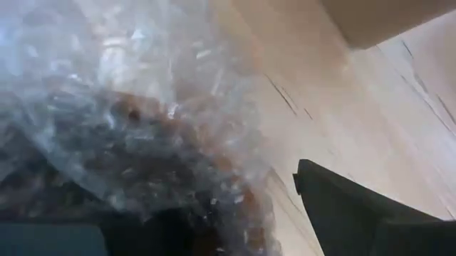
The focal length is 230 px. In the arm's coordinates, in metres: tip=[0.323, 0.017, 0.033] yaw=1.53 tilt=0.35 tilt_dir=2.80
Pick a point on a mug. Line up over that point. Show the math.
Mug: pixel (142, 153)
Where the gripper would land: (240, 158)
Error right in the picture ≈ -0.054 m
Error up in the picture ≈ 0.005 m
Picture right, in the arm's axes = (cos(yaw), sin(yaw)) = (cos(1.53), sin(1.53)) = (0.041, 0.999)
Picture up, in the arm's axes = (-sin(yaw), cos(yaw)) = (-0.999, 0.041)
Move = error right × picture right + error up × picture up = -0.054 × (0.041, 0.999) + 0.005 × (-0.999, 0.041) = (-0.007, -0.054) m
New position = tip + move = (0.323, 0.017) + (-0.007, -0.054) = (0.316, -0.037) m
Distance to move = √((-0.007)² + (-0.054)²) = 0.054 m
Lined up before the move (within 0.02 m)? 0.054 ≥ 0.02, so no
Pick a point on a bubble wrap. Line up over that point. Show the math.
Bubble wrap: pixel (128, 128)
Where the gripper would land: (240, 158)
Error right in the picture ≈ -0.062 m
Error up in the picture ≈ 0.018 m
Picture right, in the arm's axes = (cos(yaw), sin(yaw)) = (cos(1.53), sin(1.53)) = (0.041, 0.999)
Picture up, in the arm's axes = (-sin(yaw), cos(yaw)) = (-0.999, 0.041)
Move = error right × picture right + error up × picture up = -0.062 × (0.041, 0.999) + 0.018 × (-0.999, 0.041) = (-0.021, -0.061) m
New position = tip + move = (0.323, 0.017) + (-0.021, -0.061) = (0.302, -0.044) m
Distance to move = √((-0.021)² + (-0.061)²) = 0.065 m
Lined up before the move (within 0.02 m)? 0.065 ≥ 0.02, so no
